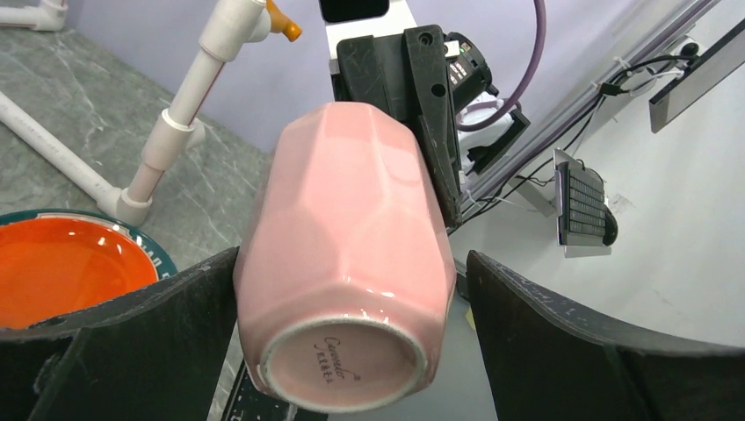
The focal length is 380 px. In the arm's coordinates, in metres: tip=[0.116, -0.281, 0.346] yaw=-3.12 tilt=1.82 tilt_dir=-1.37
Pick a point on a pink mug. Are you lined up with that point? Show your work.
Pink mug: at (345, 272)
Where the gripper would land if lowered vertically: (355, 257)
Gap right in the picture: about -0.018 m
Gap up in the picture: about -0.045 m
Picture right, in the arm's axes = (cos(yaw), sin(yaw)) = (cos(-3.12), sin(-3.12)) = (-1.000, -0.022)
Picture up, in the arm's axes = (-sin(yaw), cos(yaw)) = (0.022, -1.000)
Move = gap right * picture right + gap up * picture up = -0.018 * (-1.000, -0.022) + (-0.045) * (0.022, -1.000) = (0.017, 0.045) m
Target = tip + move = (0.116, -0.281) + (0.017, 0.045) = (0.133, -0.236) m
Distance to move = sqrt(0.017^2 + 0.045^2) = 0.048 m
Lined up (within 0.02 m)? 0.048 >= 0.02, so no
